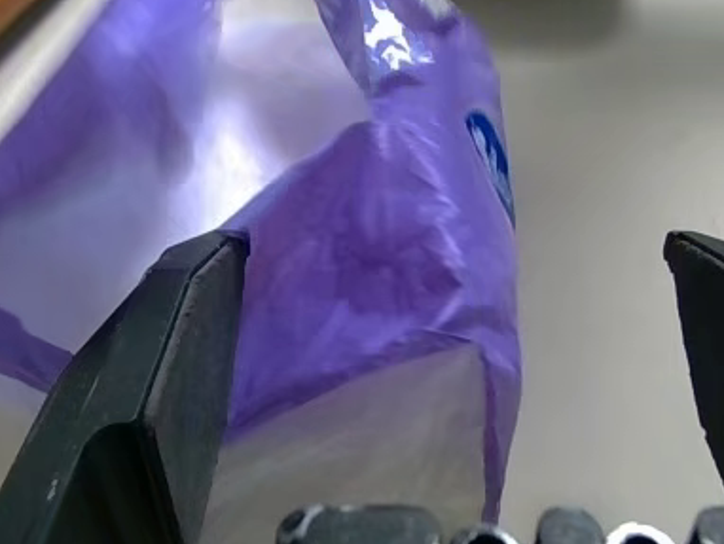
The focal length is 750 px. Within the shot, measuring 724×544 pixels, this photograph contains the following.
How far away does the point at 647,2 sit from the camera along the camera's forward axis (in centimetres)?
31.6

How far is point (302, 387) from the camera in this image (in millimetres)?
104

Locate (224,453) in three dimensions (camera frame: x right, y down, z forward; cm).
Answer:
(-1.9, 2.6, 11.0)

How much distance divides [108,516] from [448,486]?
58mm

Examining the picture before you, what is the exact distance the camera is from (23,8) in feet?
0.913

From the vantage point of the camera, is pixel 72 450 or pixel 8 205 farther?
pixel 8 205

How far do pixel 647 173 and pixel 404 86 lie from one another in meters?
0.126

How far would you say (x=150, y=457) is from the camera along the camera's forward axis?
0.072 metres

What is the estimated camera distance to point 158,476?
7.3 cm

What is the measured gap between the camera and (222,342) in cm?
9.8

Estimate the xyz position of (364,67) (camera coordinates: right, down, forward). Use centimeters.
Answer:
(0.1, -3.9, 13.9)

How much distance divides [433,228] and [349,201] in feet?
0.048

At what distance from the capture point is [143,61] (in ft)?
0.448

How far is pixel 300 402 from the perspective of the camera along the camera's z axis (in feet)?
0.343

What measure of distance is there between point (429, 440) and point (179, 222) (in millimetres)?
51

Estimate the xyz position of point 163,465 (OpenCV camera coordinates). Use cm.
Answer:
(-1.9, 1.8, 7.3)

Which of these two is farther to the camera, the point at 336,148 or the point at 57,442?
the point at 336,148

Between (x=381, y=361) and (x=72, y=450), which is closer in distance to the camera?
(x=72, y=450)

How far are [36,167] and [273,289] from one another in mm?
45

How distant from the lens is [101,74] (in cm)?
13.2

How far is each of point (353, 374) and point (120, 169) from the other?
0.176ft
